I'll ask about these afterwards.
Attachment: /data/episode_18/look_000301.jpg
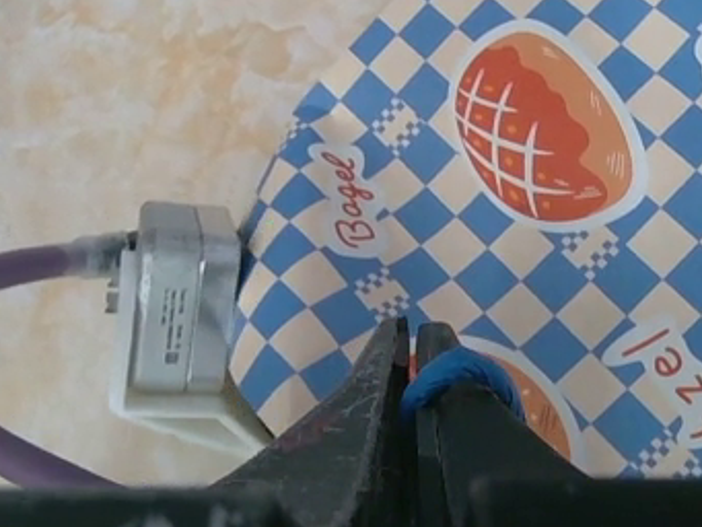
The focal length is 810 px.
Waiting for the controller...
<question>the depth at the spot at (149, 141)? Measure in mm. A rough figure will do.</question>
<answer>Its depth is about 421 millimetres.</answer>
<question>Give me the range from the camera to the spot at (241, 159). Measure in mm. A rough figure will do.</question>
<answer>I'd say 398 millimetres.</answer>
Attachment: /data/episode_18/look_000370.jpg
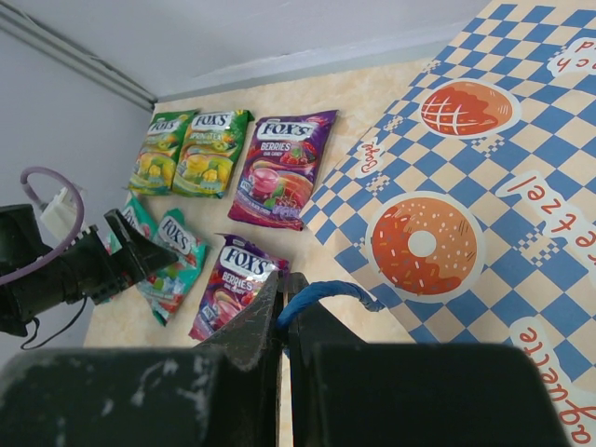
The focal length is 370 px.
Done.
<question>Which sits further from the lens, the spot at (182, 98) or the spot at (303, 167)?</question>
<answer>The spot at (182, 98).</answer>
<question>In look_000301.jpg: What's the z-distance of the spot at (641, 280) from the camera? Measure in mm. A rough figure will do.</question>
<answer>Somewhere near 189 millimetres.</answer>
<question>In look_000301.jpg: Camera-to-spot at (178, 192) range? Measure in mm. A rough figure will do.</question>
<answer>410 millimetres or so.</answer>
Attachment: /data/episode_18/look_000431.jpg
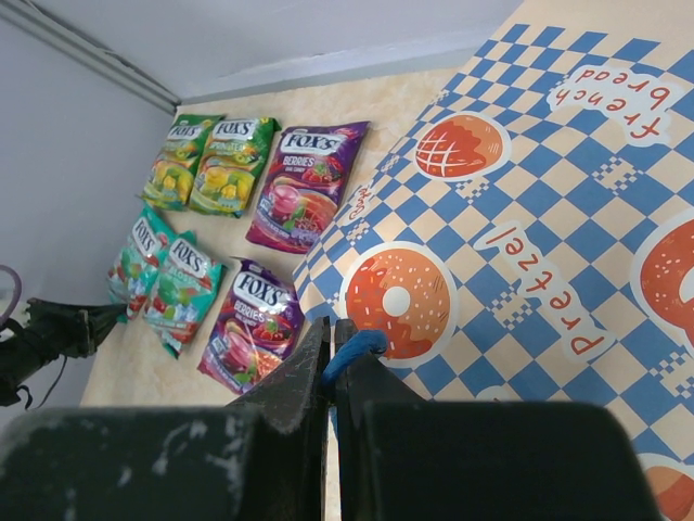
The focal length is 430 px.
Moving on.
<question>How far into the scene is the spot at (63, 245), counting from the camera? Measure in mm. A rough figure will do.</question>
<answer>That's 717 millimetres.</answer>
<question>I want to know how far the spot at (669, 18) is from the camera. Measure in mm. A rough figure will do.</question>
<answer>It's roughly 165 millimetres from the lens.</answer>
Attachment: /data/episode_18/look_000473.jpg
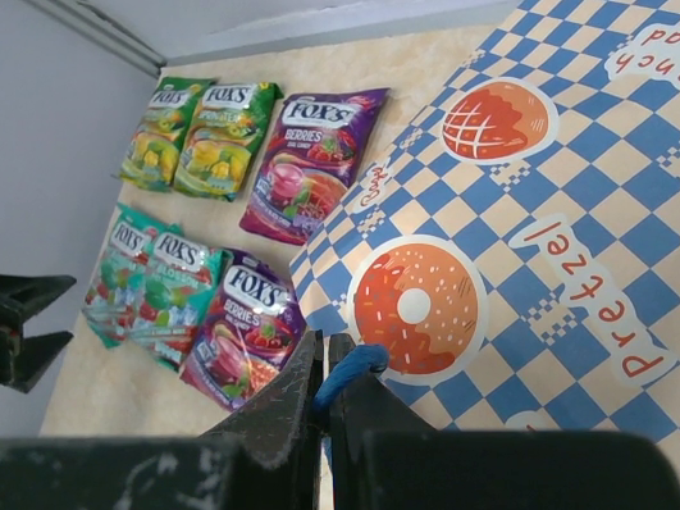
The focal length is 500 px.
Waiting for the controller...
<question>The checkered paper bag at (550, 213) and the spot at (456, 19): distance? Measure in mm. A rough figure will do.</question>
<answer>Best guess: 364 millimetres.</answer>
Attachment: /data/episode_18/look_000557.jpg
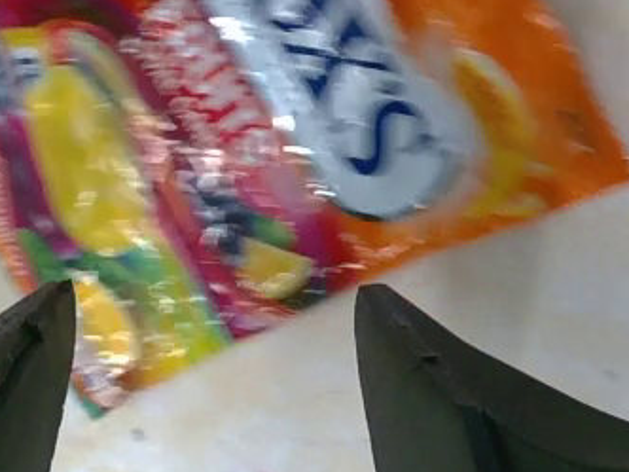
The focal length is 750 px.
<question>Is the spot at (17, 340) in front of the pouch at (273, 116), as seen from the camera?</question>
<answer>yes</answer>
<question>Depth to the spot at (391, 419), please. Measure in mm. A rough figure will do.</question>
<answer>That's 121 millimetres.</answer>
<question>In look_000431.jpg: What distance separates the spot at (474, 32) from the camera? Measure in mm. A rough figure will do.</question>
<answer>Maybe 434 millimetres.</answer>
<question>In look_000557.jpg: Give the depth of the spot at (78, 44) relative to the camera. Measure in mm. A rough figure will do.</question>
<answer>I'd say 183 millimetres.</answer>
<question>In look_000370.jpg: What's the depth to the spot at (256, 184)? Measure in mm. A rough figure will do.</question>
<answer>Maybe 494 millimetres.</answer>
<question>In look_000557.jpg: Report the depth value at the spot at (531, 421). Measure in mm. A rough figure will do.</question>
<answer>83 millimetres or so.</answer>
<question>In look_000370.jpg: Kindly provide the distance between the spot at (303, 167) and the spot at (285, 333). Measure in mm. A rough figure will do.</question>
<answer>Roughly 389 millimetres in a straight line.</answer>
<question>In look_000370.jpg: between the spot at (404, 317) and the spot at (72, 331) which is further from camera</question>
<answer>the spot at (72, 331)</answer>
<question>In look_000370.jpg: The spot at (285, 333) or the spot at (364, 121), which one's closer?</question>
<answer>The spot at (285, 333) is nearer the lens.</answer>
